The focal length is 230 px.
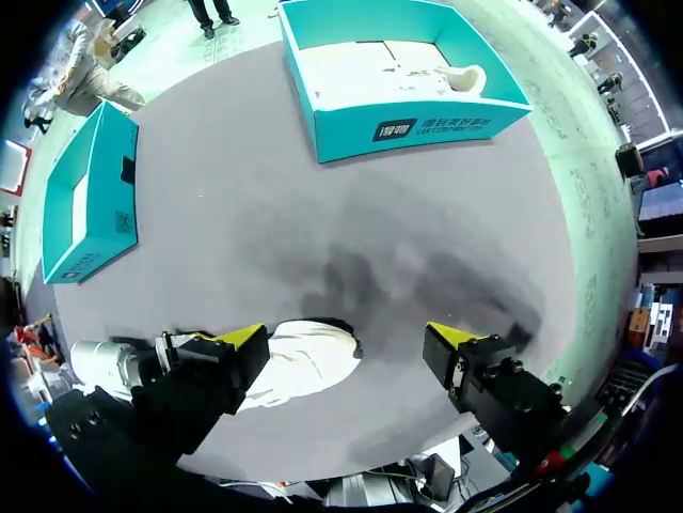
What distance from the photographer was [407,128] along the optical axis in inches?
11.10

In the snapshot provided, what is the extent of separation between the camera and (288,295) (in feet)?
1.057

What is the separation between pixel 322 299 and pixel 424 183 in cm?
24.5

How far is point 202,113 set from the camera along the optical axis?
12.80 inches

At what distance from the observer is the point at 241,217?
1.060ft

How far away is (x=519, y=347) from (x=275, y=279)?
50.9 centimetres

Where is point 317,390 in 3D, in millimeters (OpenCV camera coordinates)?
(-39, 195, 259)

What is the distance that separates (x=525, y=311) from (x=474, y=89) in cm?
44.1

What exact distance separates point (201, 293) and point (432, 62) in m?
0.662

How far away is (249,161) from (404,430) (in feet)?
1.849

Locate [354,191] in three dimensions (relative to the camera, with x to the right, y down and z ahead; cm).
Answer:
(1.3, -8.2, 33.8)

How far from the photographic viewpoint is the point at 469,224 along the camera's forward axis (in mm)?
350

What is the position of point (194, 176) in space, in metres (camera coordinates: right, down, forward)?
(-0.265, -0.121, 0.319)

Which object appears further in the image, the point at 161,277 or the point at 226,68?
the point at 226,68

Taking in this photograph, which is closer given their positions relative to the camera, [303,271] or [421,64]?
[303,271]

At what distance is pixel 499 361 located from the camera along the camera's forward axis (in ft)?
0.213

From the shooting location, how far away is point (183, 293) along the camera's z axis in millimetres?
307

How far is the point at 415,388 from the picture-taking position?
32.7cm

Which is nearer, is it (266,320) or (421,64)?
(266,320)

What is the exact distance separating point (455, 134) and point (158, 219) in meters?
0.553

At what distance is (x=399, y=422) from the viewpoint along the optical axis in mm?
320
